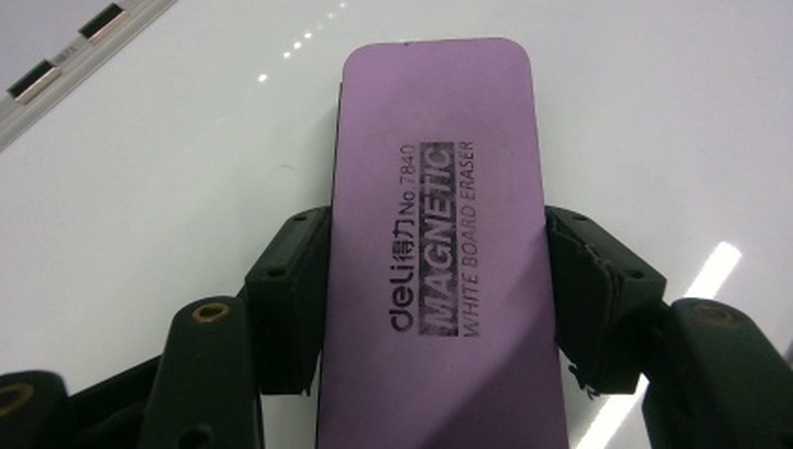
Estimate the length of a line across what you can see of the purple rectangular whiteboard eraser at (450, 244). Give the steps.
Real span ≈ 4.4 cm
Opposite edges: (331, 244), (545, 244)
Apparent span = 545 - 331 = 214 px
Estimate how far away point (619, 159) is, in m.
0.127
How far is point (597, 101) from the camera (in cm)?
13.4
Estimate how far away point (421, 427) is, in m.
0.074
